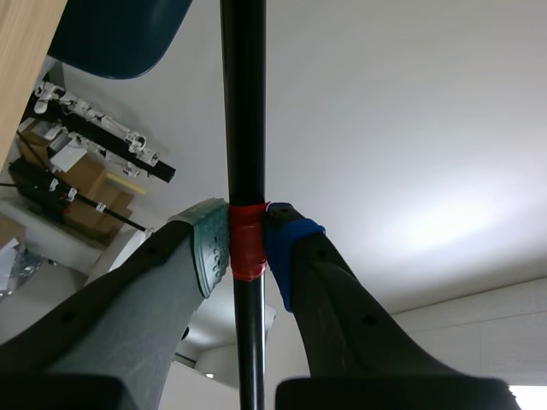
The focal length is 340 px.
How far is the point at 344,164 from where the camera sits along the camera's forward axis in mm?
1478

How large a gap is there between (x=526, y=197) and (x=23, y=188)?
256.0cm

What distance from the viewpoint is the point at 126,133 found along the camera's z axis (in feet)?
5.486

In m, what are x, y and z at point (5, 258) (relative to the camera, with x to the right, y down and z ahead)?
(-1.424, 0.288, 1.719)

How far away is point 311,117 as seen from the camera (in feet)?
4.385

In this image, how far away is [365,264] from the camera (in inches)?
80.67

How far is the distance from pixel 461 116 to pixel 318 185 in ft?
2.291

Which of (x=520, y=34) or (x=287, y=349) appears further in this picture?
(x=287, y=349)

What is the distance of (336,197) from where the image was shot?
166.7 cm

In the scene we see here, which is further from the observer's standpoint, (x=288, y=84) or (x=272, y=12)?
(x=288, y=84)

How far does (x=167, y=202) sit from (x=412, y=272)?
163.1 centimetres

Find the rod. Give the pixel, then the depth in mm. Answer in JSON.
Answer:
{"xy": [244, 95], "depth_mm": 104}

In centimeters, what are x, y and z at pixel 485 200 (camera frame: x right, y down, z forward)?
(85.8, -1.2, 137.2)

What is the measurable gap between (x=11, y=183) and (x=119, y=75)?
1794 mm

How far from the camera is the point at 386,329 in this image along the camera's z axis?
0.063 m

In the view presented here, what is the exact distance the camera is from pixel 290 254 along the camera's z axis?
9.9cm

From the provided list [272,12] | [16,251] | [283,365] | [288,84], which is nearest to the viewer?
[272,12]

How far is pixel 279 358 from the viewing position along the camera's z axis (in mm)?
2698
